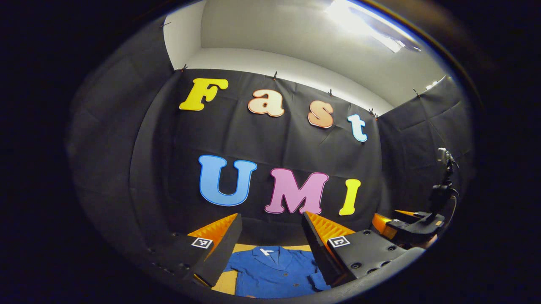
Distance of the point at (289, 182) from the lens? approx. 0.726 m
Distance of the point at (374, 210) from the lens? approx. 0.775 m
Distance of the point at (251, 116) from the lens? approx. 0.779 m
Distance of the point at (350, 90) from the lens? approx. 1.769 m
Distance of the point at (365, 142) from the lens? approx. 0.889 m
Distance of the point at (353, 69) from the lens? approx. 1.623 m
